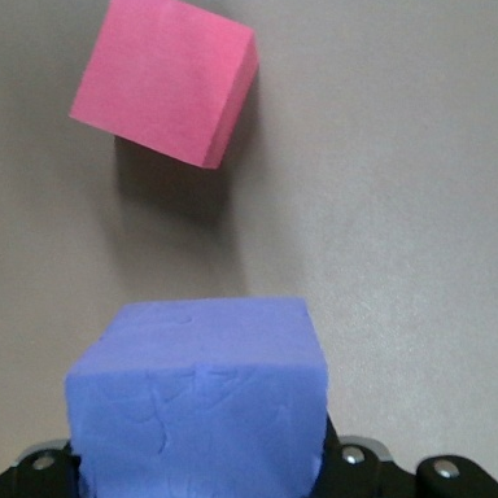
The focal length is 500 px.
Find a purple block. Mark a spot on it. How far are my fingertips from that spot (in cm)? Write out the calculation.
Where the fingertips would meet: pixel (212, 406), depth ≈ 16.4 cm
Purple block: pixel (197, 396), depth ≈ 11.6 cm
Ahead = object depth - fingertip depth = 11.6 - 16.4 = -4.8 cm
Right of the fingertips ≈ 0.0 cm
Down from the fingertips ≈ -2.0 cm
Distance = √(ahead² + right² + down²) = √((-4.8)² + 0.0² + (-2.0)²) = 5.2 cm
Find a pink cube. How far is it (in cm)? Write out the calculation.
Location: (166, 82)
Opposite edges: (141, 144), (193, 7)
Span in pixels = √((193 - 141)² + (144 - 7)²) = 147 px
True span ≈ 5.8 cm
Depth = focal length × true span / span in pixels = 500 × 5.8 / 147 = 19.7 cm
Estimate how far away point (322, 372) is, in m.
0.116
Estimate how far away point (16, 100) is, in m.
0.265
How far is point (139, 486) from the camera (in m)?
0.119
